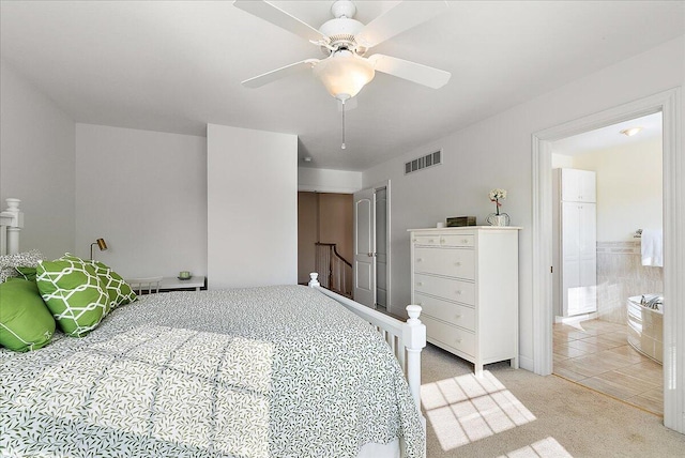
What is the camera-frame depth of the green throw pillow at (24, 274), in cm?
167.3
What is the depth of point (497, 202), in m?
3.113
